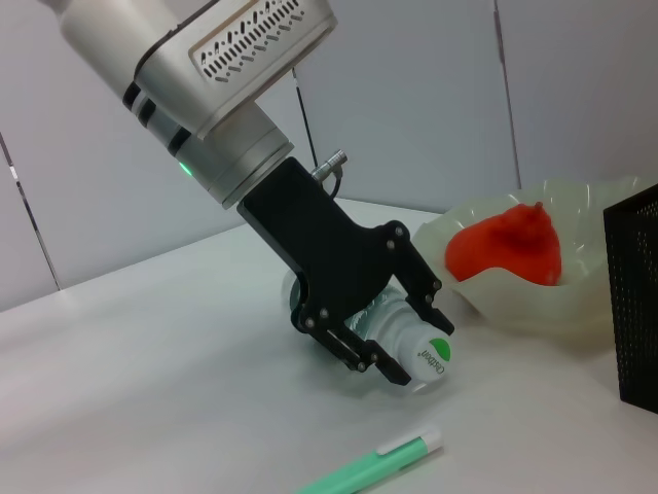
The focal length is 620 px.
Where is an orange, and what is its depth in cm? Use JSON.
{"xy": [510, 244], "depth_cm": 45.6}
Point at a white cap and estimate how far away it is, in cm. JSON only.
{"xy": [433, 355], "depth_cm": 37.0}
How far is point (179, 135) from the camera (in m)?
0.338
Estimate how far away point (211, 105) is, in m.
0.298
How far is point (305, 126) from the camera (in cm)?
93.5
